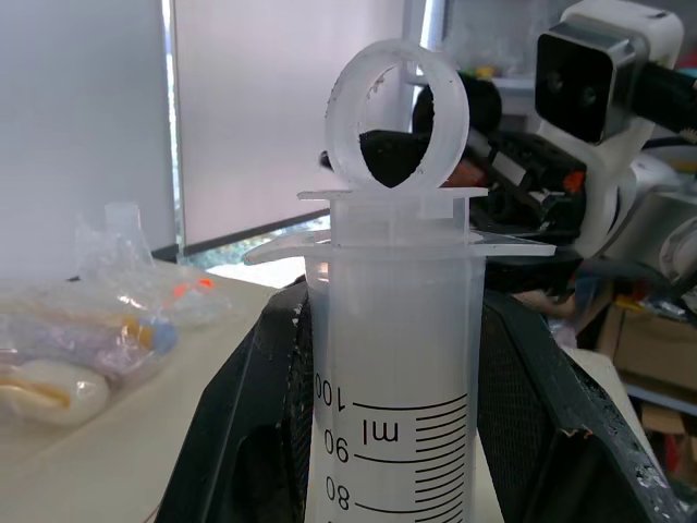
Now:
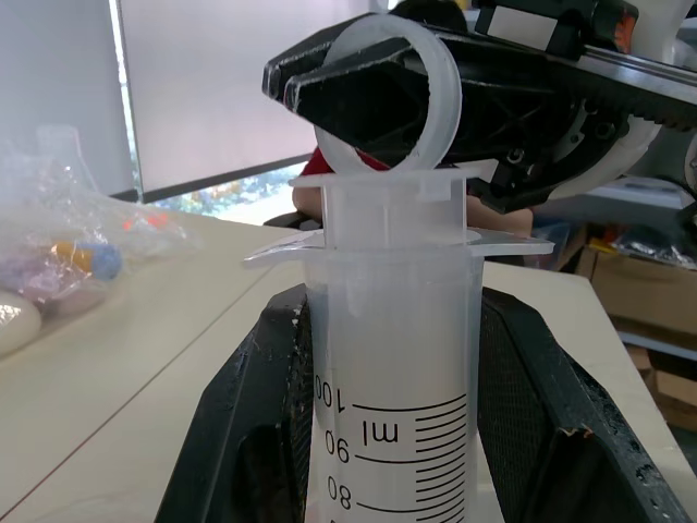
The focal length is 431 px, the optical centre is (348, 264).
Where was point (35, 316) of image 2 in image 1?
[105, 390]
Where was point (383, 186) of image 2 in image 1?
moved
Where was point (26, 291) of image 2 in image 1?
[100, 368]
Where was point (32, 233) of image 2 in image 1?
[104, 312]
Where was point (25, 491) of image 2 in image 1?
out of view
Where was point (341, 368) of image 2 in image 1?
moved
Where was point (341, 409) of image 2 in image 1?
moved
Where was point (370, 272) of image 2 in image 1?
moved
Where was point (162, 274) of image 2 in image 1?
[209, 342]
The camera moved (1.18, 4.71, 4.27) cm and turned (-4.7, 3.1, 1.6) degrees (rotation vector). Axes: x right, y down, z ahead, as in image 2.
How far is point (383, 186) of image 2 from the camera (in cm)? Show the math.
Match in image 1: it moved, so can't triangulate
Estimated depth ≈ 8.0 cm
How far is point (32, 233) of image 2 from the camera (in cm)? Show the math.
Match in image 1: (104, 312)
Lens distortion: small
Without the rotation = (104, 312) rotated by (4.7, -3.1, -1.6) degrees = (75, 285)
Parallax in y = 285 - 233 = 52 px
Pixels from centre = 285 - 264 = 21 px
Depth = (focal length * move down - pixels from centre * move ahead) / parallax = (431 * 4.71 - 21 * 4.27) / 52 = (2030.01 - 89.67) / 52 = 1940.34 / 52 = 37.3 cm
